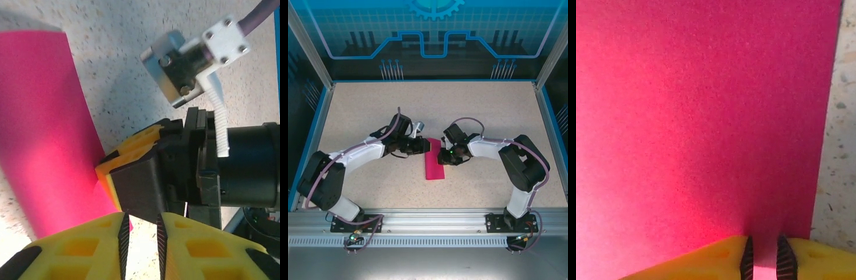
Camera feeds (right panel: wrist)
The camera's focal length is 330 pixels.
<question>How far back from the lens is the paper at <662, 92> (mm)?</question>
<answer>It's 92mm away.</answer>
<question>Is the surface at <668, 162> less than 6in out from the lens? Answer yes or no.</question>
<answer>Yes</answer>
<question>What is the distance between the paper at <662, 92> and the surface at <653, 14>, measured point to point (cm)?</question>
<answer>~2.0cm</answer>
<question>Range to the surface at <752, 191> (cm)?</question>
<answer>It's 8.9cm away.</answer>
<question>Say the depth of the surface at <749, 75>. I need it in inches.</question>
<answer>It's about 3.1in away.</answer>
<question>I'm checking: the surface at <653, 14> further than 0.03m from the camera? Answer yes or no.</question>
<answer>Yes</answer>
